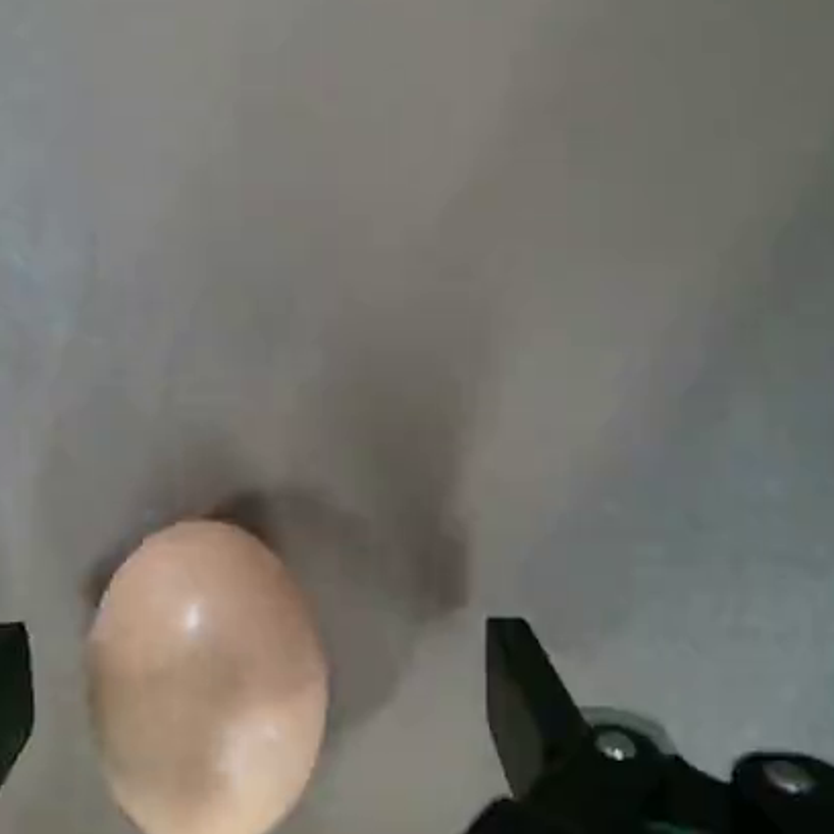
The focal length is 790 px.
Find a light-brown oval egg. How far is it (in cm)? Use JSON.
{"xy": [209, 673], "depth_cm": 12.3}
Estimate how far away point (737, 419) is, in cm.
14.7
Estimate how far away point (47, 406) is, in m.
0.15
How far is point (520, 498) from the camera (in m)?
0.15
